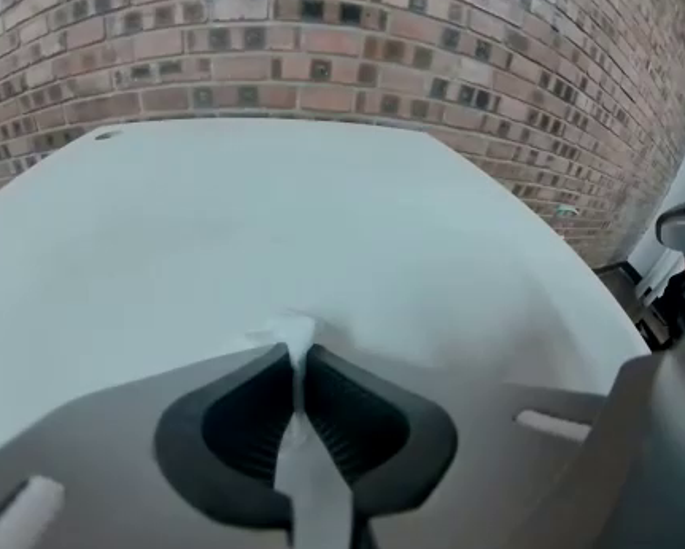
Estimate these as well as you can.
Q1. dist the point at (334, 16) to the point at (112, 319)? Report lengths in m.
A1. It's about 0.577 meters.

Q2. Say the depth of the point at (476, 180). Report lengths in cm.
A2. 33.7 centimeters or so.

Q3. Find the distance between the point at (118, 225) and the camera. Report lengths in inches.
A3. Around 5.7 inches.

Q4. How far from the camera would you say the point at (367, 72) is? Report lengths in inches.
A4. The point at (367, 72) sits about 15.8 inches away.

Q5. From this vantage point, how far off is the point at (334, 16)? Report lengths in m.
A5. It's about 0.303 meters away.

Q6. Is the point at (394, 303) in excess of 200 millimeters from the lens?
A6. No.

